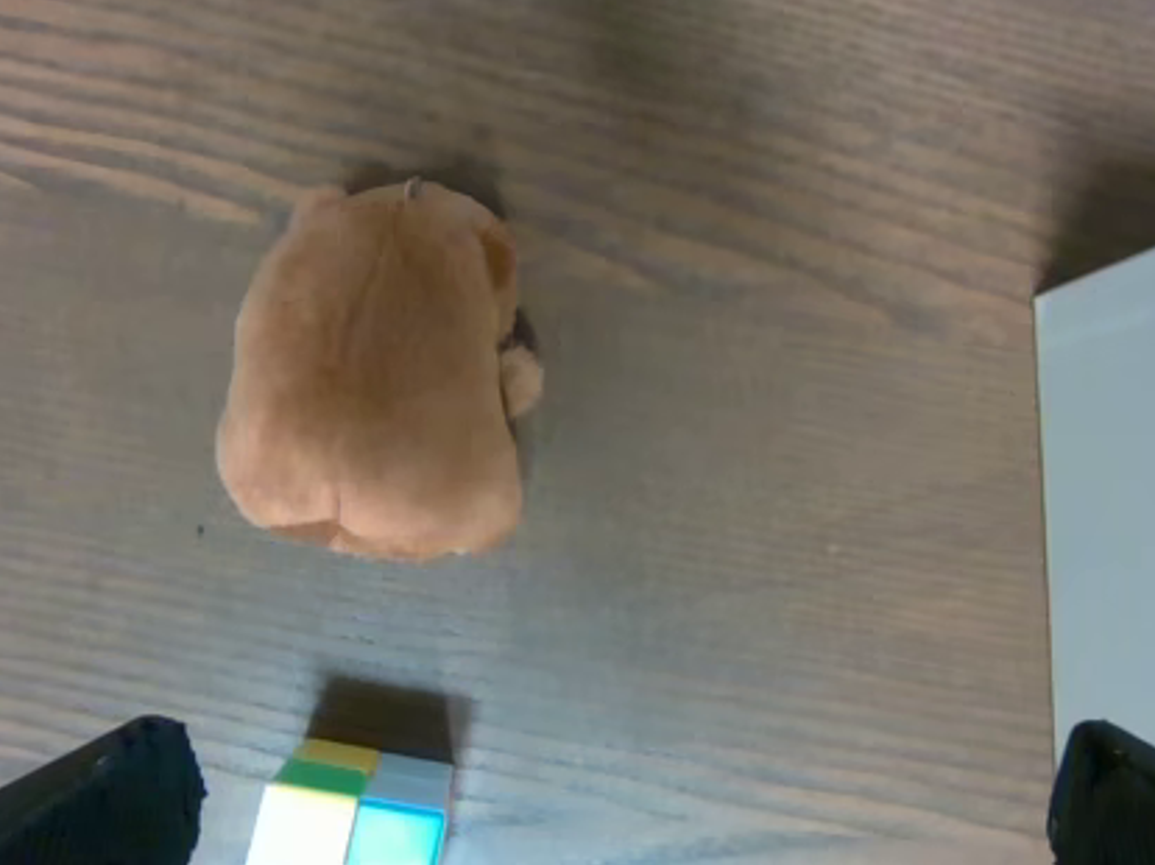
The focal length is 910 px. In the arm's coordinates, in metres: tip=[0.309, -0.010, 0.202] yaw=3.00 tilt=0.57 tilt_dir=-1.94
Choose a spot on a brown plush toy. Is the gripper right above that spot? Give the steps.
Brown plush toy: pixel (366, 450)
Going straight down, the gripper lands at: (517, 609)
Error right in the image ≈ -0.042 m
Error up in the image ≈ 0.046 m
Image right, in the arm's axes = (cos(yaw), sin(yaw)) = (cos(3.00), sin(3.00)) = (-0.990, 0.141)
Image up, in the arm's axes = (-sin(yaw), cos(yaw)) = (-0.141, -0.990)
Move = error right * image right + error up * image up = -0.042 * (-0.990, 0.141) + 0.046 * (-0.141, -0.990) = (0.035, -0.051) m
New position = tip + move = (0.309, -0.010) + (0.035, -0.051) = (0.344, -0.061) m
Distance to move = sqrt(0.035^2 + (-0.051)^2) = 0.062 m
Lined up (within 0.02 m)? 0.062 >= 0.02, so no
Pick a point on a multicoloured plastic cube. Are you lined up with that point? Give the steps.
Multicoloured plastic cube: pixel (355, 810)
Going straight down, the gripper lands at: (517, 609)
Error right in the image ≈ -0.047 m
Error up in the image ≈ -0.053 m
Image right, in the arm's axes = (cos(yaw), sin(yaw)) = (cos(3.00), sin(3.00)) = (-0.990, 0.141)
Image up, in the arm's axes = (-sin(yaw), cos(yaw)) = (-0.141, -0.990)
Move = error right * image right + error up * image up = -0.047 * (-0.990, 0.141) + (-0.053) * (-0.141, -0.990) = (0.054, 0.046) m
New position = tip + move = (0.309, -0.010) + (0.054, 0.046) = (0.363, 0.036) m
Distance to move = sqrt(0.054^2 + 0.046^2) = 0.071 m
Lined up (within 0.02 m)? 0.071 >= 0.02, so no
